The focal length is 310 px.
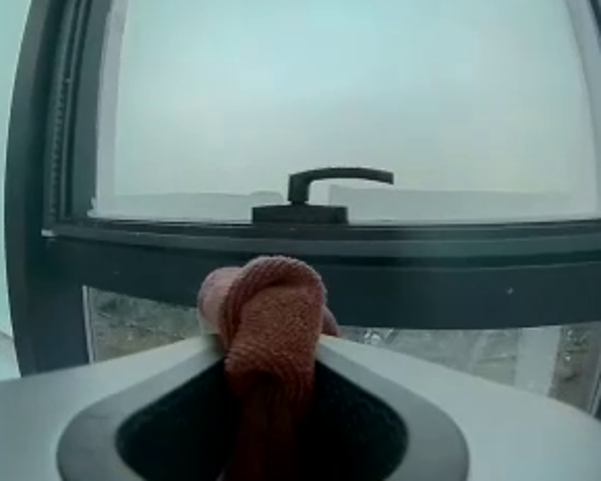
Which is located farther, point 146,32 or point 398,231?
point 146,32

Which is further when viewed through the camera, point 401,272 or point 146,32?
point 146,32

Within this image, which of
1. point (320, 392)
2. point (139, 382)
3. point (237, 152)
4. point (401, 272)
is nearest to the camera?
point (139, 382)

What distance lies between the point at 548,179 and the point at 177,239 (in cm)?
45.8

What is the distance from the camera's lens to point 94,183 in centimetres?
48.3

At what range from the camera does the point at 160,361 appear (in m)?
0.079

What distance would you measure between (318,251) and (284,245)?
0.120 feet

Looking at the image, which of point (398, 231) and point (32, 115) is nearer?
point (398, 231)

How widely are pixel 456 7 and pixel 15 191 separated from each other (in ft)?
2.387

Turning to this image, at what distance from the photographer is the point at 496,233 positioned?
29.7cm

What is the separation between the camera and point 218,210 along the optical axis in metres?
0.431

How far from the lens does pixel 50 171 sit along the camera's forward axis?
40.9cm

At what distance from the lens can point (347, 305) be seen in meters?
0.338

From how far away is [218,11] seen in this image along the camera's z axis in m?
0.395

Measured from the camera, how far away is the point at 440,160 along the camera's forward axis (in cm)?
35.6

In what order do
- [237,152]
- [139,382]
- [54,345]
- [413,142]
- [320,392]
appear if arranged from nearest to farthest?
[139,382] < [320,392] < [413,142] < [237,152] < [54,345]

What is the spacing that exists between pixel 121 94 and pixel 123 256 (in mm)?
289

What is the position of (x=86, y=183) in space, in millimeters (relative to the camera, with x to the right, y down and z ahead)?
(-370, -88, 466)

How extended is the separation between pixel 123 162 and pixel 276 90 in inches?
11.44

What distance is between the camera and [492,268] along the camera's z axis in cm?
29.6

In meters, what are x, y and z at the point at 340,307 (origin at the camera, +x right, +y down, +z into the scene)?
(0.043, 0.073, 0.340)

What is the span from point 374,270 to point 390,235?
0.131ft

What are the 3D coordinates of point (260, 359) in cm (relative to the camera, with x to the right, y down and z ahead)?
(-1.0, 3.2, 8.3)
